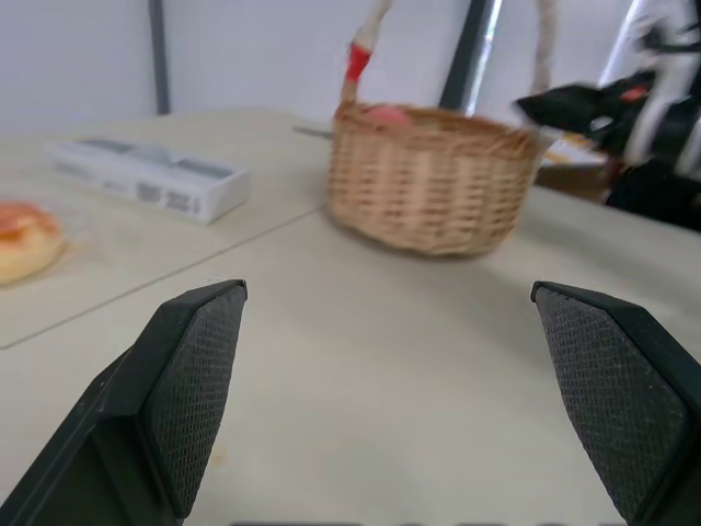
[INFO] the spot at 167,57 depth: 34.3in
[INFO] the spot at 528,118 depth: 14.7in
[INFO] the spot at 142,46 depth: 32.8in
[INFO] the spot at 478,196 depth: 13.9in
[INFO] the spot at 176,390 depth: 2.6in
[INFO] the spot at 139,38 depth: 32.5in
